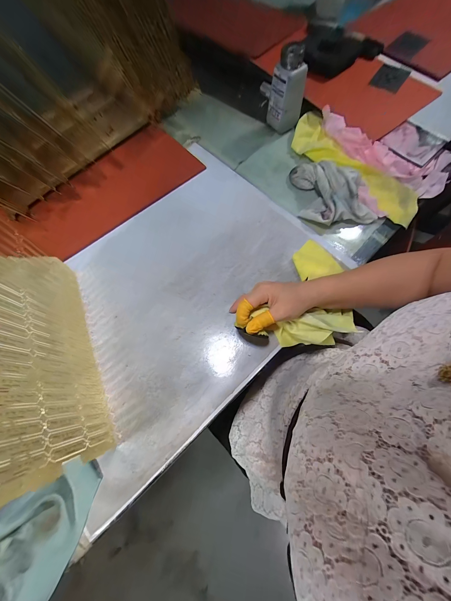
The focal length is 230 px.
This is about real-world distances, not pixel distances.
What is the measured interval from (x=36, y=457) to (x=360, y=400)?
10.53 inches

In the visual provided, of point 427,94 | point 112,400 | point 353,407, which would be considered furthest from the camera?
point 427,94

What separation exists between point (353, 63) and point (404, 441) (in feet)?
2.38

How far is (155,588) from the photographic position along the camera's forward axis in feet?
2.94

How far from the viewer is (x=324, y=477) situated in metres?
0.15

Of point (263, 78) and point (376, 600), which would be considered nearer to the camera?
point (376, 600)

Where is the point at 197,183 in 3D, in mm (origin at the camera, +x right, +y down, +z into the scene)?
(-53, -222, 443)

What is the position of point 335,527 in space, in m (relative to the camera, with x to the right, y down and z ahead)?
(0.058, 0.121, 0.124)

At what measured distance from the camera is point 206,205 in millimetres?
433

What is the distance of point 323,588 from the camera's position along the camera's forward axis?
10.7cm

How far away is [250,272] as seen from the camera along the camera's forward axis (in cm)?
40.2

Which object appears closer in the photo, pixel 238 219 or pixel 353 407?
pixel 353 407

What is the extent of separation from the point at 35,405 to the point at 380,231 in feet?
1.79

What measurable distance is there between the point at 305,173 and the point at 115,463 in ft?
1.87

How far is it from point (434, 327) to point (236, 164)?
0.48m

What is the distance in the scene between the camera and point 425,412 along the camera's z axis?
0.475 feet

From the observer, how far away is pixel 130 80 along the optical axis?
1.393 feet

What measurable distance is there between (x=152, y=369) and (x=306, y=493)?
0.868ft

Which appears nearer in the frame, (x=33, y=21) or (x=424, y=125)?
(x=424, y=125)

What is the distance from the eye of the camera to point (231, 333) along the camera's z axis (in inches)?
14.29

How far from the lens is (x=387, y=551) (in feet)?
0.35

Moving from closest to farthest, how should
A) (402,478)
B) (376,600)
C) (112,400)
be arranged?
(376,600), (402,478), (112,400)

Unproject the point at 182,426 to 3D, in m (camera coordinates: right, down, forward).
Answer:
(-0.060, 0.175, 0.324)
